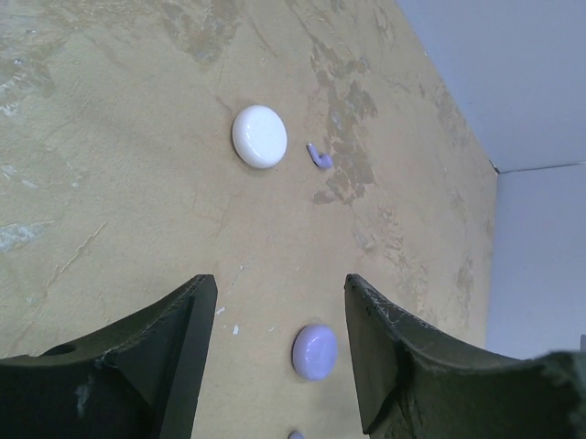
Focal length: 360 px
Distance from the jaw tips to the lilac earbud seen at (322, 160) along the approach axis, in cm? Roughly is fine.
Approximately 20 centimetres.

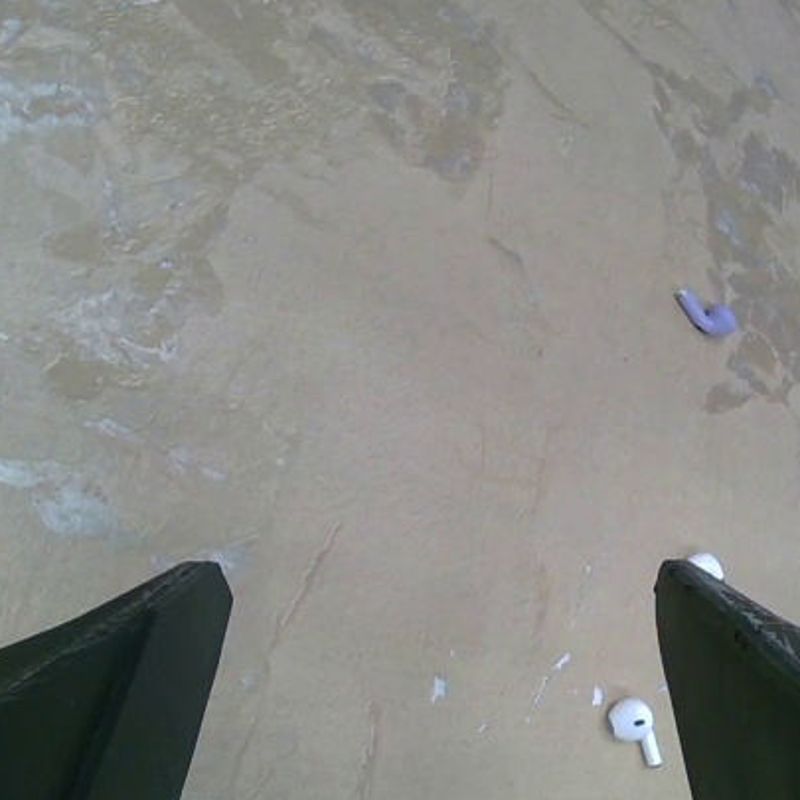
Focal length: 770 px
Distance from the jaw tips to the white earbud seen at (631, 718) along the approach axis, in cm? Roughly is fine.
Approximately 4 centimetres.

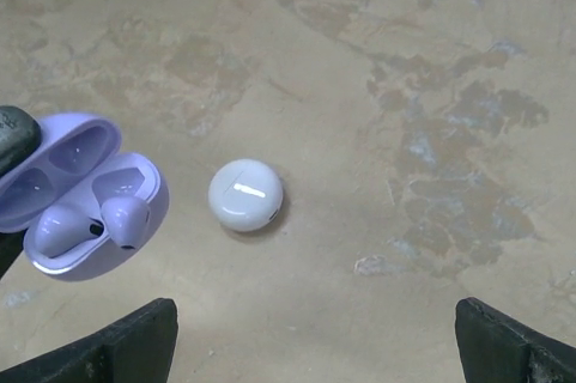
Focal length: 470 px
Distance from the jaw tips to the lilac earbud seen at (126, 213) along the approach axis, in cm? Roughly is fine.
Approximately 2 centimetres.

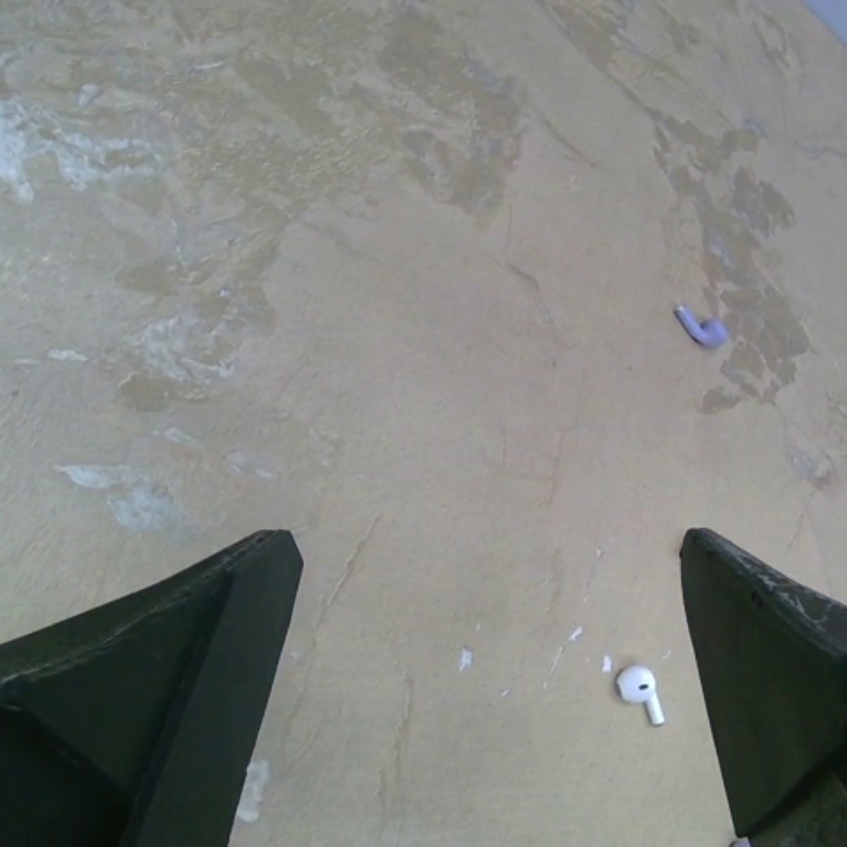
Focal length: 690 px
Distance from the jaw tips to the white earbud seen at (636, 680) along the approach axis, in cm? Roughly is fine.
Approximately 4 centimetres.

